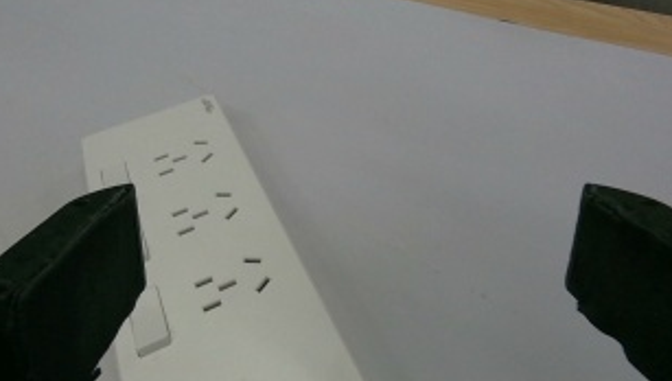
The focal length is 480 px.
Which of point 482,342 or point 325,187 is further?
point 325,187

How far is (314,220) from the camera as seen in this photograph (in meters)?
0.259

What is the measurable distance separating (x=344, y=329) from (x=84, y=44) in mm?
335

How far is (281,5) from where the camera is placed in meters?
0.413

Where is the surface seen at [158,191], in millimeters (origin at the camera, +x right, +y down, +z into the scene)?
(-93, 1, 244)

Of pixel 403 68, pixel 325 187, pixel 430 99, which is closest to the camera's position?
pixel 325 187

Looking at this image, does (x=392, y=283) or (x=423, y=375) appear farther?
(x=392, y=283)

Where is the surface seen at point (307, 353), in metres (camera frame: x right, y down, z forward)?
(-0.011, 0.063, 0.186)

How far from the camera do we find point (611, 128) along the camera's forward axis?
0.961 feet

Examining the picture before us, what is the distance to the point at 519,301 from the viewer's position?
223mm

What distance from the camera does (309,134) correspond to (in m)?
0.302

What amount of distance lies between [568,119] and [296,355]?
0.223m

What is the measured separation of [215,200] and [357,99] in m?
0.132

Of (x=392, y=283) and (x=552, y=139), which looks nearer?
(x=392, y=283)

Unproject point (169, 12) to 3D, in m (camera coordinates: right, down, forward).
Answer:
(-0.151, -0.162, 0.418)

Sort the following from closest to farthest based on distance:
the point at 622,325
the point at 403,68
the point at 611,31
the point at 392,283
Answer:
the point at 622,325, the point at 392,283, the point at 403,68, the point at 611,31

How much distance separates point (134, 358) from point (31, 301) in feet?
0.472

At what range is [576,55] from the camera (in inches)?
13.48

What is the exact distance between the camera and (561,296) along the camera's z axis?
22.3cm

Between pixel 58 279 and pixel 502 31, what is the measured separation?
370 mm

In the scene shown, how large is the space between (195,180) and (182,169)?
12 millimetres

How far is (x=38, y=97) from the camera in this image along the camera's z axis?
1.131 ft

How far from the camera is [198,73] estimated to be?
0.353 metres
